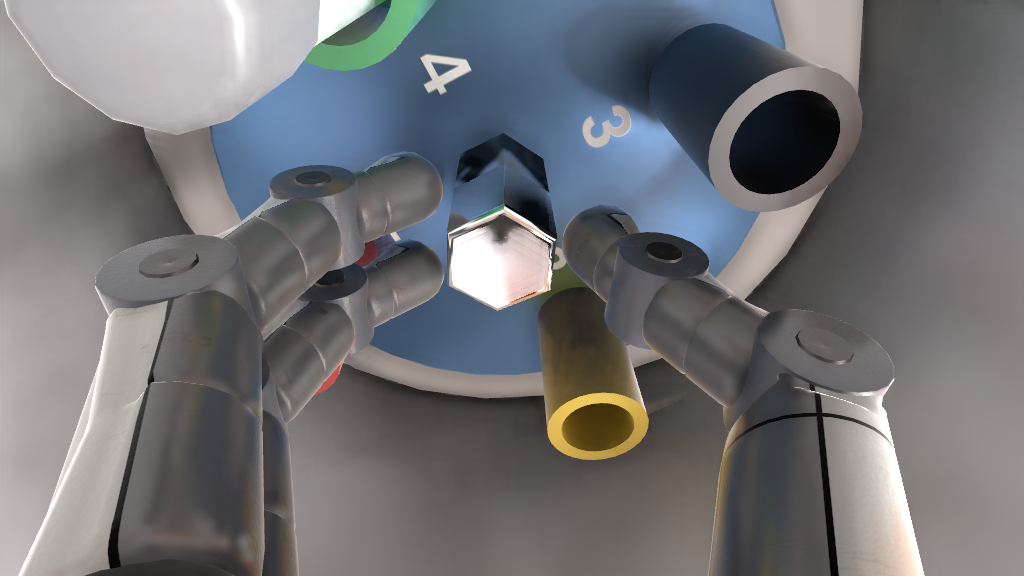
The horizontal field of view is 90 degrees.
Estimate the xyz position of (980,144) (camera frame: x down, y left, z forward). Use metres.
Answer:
(-0.033, -0.107, 0.118)

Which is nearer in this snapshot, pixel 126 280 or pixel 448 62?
pixel 126 280

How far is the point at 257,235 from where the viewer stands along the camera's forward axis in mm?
82

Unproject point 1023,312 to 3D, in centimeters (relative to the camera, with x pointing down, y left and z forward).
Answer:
(0.5, -10.9, 11.0)

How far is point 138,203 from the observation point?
15.8 centimetres

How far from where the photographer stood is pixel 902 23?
0.132m

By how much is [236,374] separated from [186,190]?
141mm

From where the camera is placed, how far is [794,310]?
0.295 ft

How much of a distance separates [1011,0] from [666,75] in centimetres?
6.5

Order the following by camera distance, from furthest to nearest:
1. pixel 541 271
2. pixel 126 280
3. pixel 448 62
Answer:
pixel 448 62 > pixel 541 271 > pixel 126 280

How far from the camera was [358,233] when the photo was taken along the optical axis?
0.105 m

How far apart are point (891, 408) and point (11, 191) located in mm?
221

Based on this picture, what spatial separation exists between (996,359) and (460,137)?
0.141m

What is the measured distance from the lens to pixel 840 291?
0.534 ft

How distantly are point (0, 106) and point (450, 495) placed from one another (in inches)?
6.51

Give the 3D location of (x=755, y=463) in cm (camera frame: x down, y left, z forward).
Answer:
(2.3, -3.1, 6.6)

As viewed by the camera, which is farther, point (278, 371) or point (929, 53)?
point (929, 53)

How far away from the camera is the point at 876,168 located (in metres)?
0.153

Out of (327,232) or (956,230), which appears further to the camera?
(956,230)

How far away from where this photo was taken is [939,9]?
11.9 cm

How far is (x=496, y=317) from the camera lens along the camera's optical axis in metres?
0.188

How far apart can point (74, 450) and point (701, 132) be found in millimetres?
111

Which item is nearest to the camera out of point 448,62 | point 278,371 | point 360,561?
point 278,371
